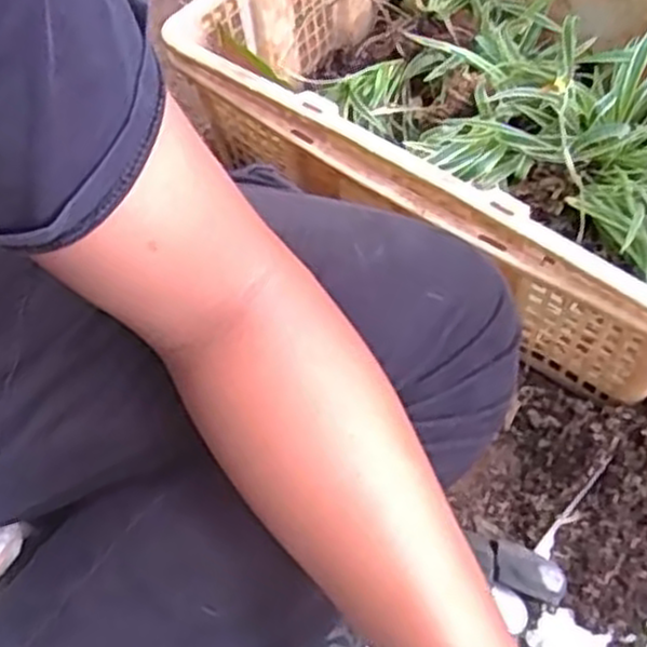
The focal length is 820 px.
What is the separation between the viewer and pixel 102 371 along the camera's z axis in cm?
42.6

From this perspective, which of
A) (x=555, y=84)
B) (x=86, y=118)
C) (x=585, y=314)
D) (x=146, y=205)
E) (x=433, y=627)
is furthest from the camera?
(x=555, y=84)

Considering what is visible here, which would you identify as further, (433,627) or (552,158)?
(552,158)

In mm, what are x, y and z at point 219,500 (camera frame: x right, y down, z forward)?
(-53, 88, 437)

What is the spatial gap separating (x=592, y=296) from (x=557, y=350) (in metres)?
0.12

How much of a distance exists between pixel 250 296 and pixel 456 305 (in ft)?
0.45

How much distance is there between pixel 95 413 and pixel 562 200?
0.45 meters

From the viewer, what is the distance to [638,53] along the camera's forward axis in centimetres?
69.7

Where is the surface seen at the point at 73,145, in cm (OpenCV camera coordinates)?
(-8.6, -6.2, 27.8)

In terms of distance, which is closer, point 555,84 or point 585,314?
point 585,314

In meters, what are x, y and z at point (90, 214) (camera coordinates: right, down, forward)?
(-0.086, -0.041, 0.299)

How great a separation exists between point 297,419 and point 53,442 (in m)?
0.15

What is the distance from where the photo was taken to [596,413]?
646 millimetres

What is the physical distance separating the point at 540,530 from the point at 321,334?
0.32m

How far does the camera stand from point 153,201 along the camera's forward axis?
0.31 m

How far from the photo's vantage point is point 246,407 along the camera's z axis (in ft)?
1.21

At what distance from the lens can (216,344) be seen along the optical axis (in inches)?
14.31

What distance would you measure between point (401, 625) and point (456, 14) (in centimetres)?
60.4

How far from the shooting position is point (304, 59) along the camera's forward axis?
795 mm

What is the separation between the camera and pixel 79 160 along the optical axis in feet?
0.93

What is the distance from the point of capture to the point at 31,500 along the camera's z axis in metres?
0.45

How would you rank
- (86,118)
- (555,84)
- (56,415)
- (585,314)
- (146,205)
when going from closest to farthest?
(86,118), (146,205), (56,415), (585,314), (555,84)
